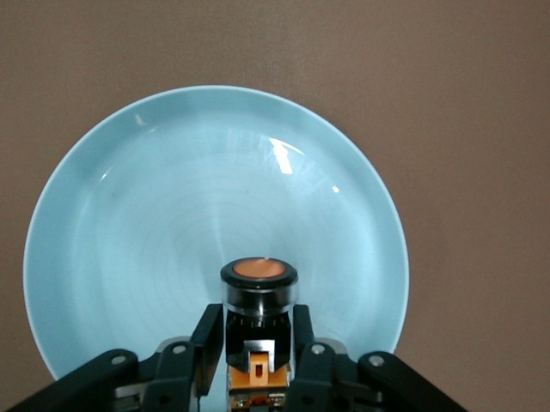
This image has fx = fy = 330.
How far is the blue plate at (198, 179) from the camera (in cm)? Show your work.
True span ≈ 17.6 cm
Opposite edges: (27, 238), (397, 214)
Apparent span = √((397 − 27)² + (238 − 214)²) = 371 px
Distance from the camera = focal length × true span / apparent span = 330 × 17.6 / 371 = 15.7 cm
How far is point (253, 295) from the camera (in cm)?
13.7
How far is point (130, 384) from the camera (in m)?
0.106
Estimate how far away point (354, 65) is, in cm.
17.5
